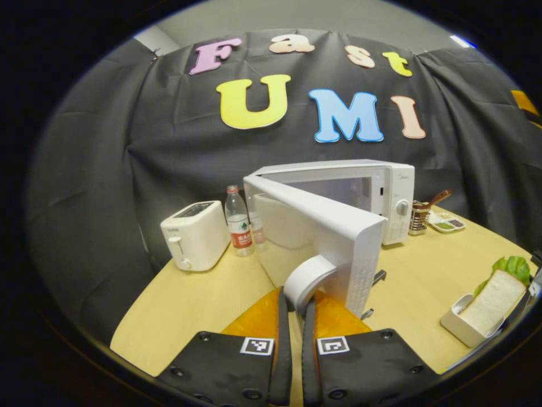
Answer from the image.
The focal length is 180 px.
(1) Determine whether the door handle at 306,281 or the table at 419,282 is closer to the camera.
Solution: door handle
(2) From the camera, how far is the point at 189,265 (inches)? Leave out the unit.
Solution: 18.6
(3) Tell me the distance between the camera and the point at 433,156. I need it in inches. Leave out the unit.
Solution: 28.0
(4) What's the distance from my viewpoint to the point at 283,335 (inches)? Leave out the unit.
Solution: 2.9
